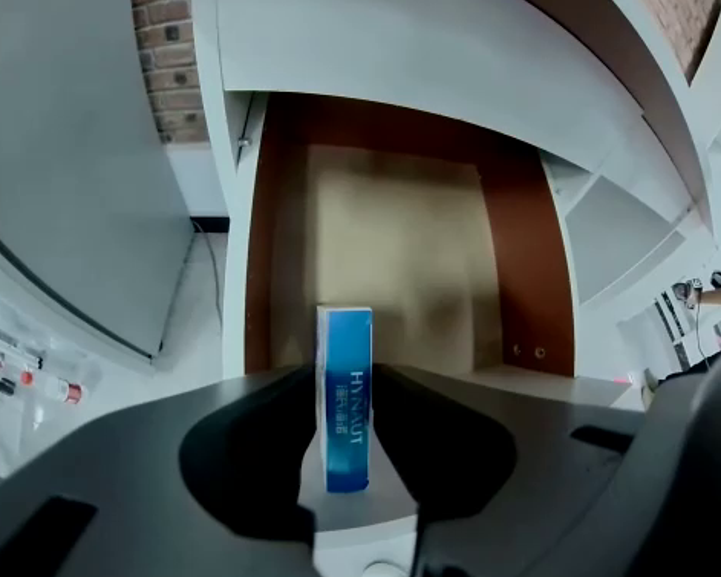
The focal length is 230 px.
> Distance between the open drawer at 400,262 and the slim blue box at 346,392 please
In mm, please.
176mm
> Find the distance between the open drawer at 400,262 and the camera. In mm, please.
253mm
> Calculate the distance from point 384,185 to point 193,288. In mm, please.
773mm
